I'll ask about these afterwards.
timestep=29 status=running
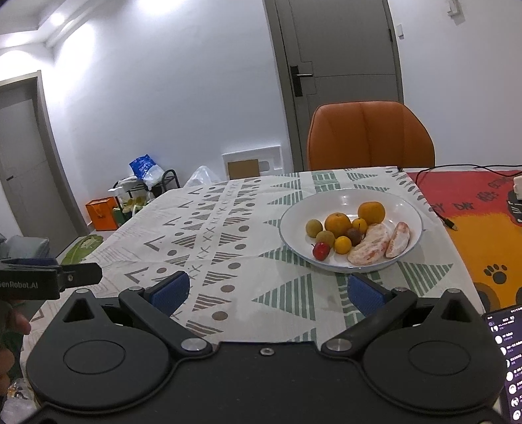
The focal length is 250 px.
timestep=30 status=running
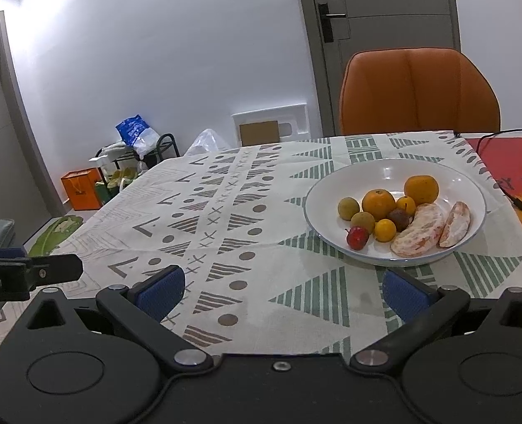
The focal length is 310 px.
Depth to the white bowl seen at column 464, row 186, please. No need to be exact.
approx. 309 mm

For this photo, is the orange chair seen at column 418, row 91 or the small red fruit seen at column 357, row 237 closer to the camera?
the small red fruit

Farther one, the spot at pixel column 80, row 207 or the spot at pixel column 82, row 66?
the spot at pixel column 80, row 207

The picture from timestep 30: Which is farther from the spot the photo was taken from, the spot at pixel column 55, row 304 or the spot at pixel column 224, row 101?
the spot at pixel column 224, row 101

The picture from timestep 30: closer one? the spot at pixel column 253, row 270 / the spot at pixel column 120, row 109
the spot at pixel column 253, row 270

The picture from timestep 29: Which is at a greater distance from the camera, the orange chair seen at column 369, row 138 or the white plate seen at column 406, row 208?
the orange chair

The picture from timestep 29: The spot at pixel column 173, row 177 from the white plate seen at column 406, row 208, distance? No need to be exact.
approx. 1962 mm

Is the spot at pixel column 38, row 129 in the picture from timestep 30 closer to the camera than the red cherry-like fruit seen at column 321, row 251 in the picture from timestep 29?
no

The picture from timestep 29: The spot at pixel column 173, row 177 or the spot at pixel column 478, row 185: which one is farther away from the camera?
the spot at pixel column 173, row 177

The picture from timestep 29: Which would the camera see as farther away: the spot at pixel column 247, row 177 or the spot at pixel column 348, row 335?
the spot at pixel column 247, row 177

